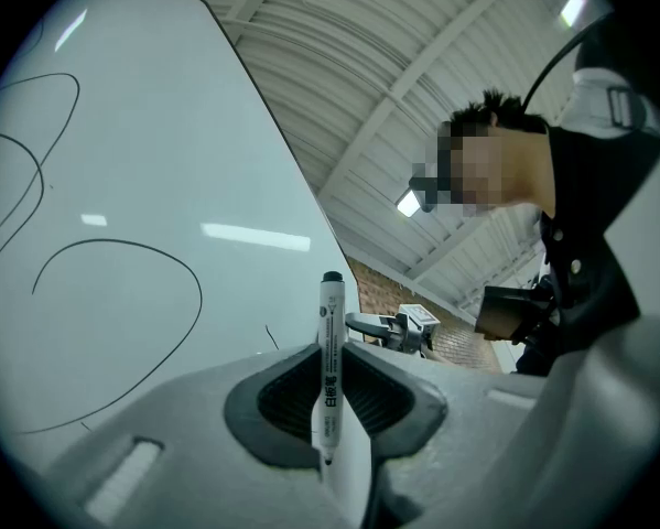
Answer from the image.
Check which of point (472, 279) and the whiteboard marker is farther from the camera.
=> Point (472, 279).
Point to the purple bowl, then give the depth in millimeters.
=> No purple bowl in view.
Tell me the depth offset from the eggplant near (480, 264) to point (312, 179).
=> Not in this picture.
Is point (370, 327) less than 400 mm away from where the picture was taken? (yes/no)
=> Yes.
